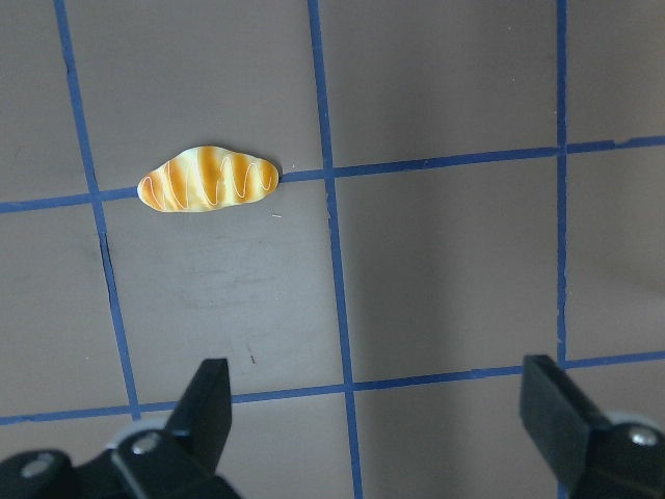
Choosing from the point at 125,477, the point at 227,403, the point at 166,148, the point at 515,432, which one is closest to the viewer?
the point at 125,477

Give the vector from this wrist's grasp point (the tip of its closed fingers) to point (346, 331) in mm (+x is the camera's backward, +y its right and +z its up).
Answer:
(-371, -6, -52)

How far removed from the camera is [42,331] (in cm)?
52.1

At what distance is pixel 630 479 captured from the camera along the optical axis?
0.08 meters

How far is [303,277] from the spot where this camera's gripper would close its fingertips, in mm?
361

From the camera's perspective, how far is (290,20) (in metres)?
0.47

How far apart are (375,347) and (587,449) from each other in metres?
0.43

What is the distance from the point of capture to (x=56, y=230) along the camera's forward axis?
0.50 metres

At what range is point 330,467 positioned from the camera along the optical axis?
0.56 metres

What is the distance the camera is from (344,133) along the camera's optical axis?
19.19 inches

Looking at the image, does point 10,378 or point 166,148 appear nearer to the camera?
point 166,148

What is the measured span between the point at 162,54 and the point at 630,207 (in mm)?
499

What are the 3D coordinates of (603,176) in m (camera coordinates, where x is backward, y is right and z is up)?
(-0.503, 0.271, 0.074)

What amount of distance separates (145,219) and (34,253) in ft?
0.40

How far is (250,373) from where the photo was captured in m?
0.54

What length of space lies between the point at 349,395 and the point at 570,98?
0.39 m

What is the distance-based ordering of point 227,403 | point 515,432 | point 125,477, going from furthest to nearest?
point 515,432 → point 227,403 → point 125,477

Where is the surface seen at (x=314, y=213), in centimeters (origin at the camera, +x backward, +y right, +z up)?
(-50.3, -2.8, 3.6)

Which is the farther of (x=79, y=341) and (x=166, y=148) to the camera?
(x=79, y=341)

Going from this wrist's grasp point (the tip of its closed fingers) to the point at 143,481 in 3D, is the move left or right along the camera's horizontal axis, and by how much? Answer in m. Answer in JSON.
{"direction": "left", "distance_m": 0.047}

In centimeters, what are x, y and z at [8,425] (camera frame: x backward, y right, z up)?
(-54.3, -37.3, -20.0)

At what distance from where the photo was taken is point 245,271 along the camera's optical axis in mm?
514

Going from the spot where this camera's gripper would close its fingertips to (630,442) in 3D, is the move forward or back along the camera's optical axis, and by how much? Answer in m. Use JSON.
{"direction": "back", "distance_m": 0.062}

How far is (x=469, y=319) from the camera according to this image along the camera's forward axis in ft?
1.74

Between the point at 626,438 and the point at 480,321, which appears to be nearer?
the point at 626,438

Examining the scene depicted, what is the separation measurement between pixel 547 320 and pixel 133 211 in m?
0.46

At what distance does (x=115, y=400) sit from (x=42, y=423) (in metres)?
0.09
